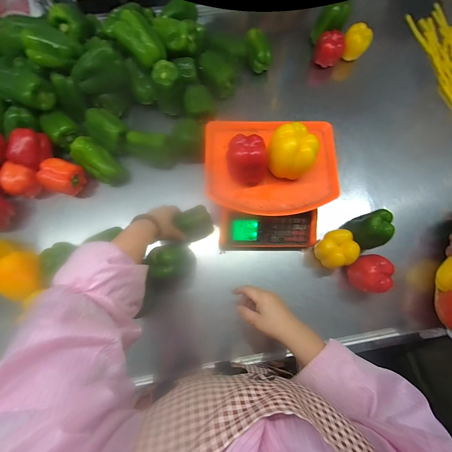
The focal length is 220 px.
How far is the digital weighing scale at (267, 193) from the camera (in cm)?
53.2
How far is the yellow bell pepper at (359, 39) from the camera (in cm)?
65.0
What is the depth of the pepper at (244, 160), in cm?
45.2
